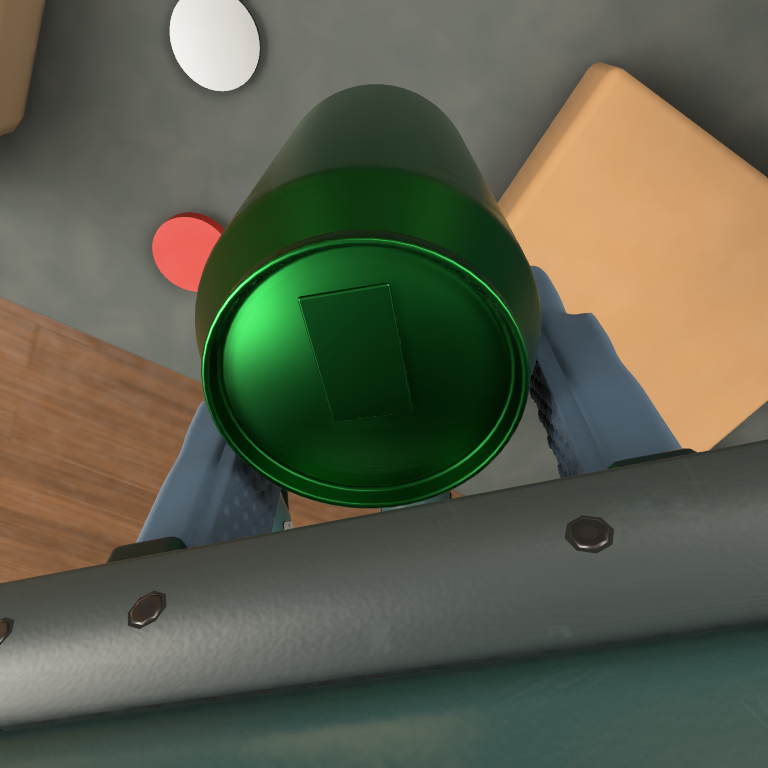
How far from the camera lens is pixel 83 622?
0.07 m

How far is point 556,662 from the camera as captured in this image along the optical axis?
0.159 feet

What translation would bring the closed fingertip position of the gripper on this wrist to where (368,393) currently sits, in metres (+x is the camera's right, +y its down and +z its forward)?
(-0.006, 0.016, -0.059)

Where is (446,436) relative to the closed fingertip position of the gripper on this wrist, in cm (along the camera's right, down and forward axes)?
(0.8, 2.3, -5.2)

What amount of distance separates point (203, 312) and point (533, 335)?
0.184 ft

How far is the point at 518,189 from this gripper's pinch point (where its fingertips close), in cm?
30.3

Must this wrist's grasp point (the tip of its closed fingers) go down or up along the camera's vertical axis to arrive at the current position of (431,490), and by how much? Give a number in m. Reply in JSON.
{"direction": "down", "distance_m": 0.034}

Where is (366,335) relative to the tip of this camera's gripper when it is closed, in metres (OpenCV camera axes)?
(-0.006, 0.007, -0.065)

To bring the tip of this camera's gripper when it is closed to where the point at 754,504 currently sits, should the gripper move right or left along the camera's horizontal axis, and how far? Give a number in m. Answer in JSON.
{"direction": "right", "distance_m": 0.033}

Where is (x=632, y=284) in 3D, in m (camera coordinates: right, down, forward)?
(0.191, -0.077, 0.431)

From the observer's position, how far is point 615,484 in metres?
0.06

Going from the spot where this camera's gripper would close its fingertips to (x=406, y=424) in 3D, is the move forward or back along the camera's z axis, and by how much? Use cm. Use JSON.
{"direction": "back", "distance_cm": 5.4}

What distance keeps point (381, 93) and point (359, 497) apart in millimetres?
111

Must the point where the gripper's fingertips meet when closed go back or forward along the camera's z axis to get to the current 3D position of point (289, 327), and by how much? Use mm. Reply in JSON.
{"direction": "back", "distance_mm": 65}

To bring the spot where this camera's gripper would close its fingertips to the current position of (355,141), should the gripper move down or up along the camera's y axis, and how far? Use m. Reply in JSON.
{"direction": "up", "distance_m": 0.030}

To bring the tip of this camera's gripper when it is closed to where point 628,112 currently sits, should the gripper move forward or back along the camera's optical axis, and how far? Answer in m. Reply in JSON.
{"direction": "forward", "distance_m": 0.212}

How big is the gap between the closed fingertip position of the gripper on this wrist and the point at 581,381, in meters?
0.07

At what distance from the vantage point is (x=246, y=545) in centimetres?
6.9

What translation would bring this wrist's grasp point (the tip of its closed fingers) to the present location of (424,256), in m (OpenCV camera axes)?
(0.002, -0.004, -0.074)

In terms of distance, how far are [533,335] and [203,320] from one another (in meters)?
0.06
